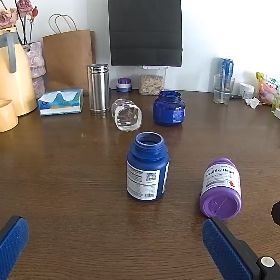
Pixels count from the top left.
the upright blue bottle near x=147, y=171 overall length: 4 in
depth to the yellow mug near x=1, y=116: 21 in
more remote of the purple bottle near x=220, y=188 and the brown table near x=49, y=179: the brown table
